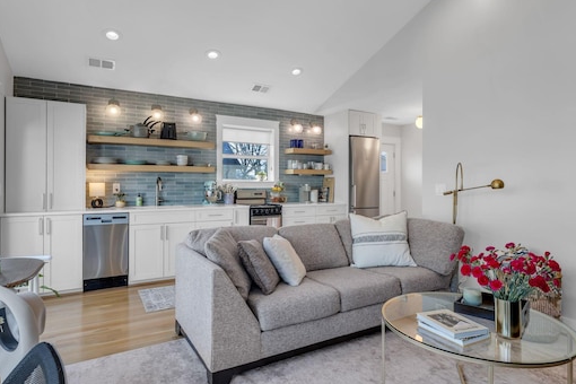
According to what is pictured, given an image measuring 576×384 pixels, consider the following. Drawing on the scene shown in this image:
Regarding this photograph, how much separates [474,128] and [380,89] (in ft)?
6.19

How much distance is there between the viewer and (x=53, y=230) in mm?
3538

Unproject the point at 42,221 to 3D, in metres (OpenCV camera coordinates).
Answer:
(-2.63, 0.32, 3.48)

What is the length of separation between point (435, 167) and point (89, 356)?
3.75m

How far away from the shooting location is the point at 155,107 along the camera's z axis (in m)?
4.57

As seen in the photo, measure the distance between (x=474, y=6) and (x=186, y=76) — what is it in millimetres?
3249

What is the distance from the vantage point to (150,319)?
2975 millimetres

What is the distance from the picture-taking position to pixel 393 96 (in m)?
5.51

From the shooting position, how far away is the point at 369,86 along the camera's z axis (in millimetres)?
5176

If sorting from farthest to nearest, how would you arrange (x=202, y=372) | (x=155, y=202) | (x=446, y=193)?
(x=155, y=202), (x=446, y=193), (x=202, y=372)

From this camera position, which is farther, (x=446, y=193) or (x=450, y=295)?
(x=446, y=193)

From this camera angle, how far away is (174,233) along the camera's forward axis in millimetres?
4261

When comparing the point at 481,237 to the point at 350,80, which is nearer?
the point at 481,237

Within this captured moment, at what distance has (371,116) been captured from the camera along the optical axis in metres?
6.17

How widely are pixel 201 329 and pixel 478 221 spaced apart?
115 inches

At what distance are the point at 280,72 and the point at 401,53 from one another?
152 centimetres

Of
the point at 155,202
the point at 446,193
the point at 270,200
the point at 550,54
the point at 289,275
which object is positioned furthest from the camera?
the point at 270,200

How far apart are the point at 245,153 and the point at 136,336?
353cm

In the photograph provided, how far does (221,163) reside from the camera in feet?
17.3

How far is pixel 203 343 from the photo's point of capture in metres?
2.05

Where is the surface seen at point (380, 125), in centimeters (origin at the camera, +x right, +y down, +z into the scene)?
(159, -114, 631)

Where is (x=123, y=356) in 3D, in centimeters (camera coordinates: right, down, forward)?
(-115, 115, 227)

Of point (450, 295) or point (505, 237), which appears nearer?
point (450, 295)
